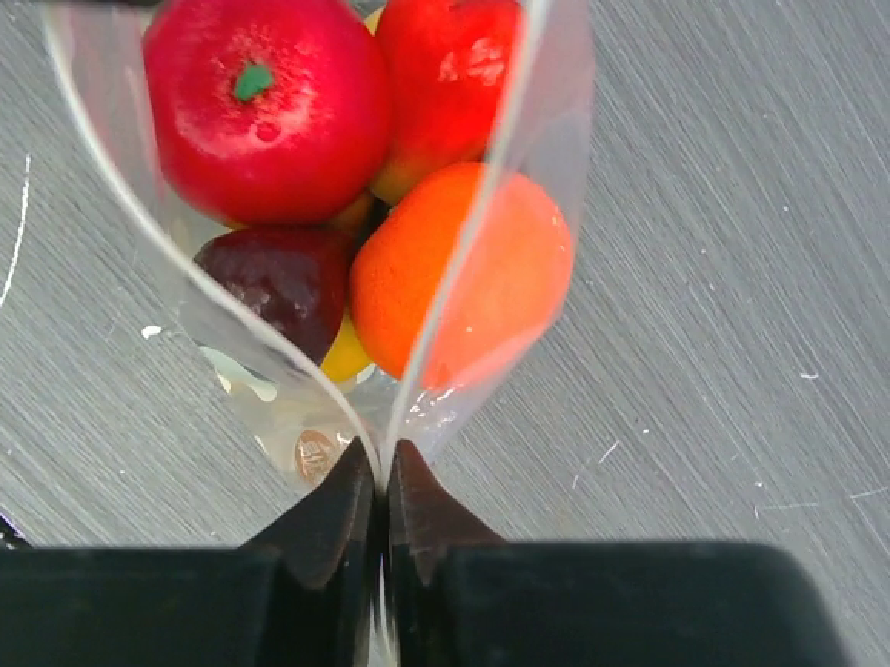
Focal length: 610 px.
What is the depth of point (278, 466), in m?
0.309
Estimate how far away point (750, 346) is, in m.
0.355
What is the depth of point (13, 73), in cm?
27.2
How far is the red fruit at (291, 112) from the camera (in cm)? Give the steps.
Physical size: about 6.8 cm
Edges: (152, 112), (389, 112)
Size in pixels = 389 - 152 = 237 px
Distance from the camera = focal length * physical size / size in pixels = 610 * 6.8 / 237 = 17.5 cm
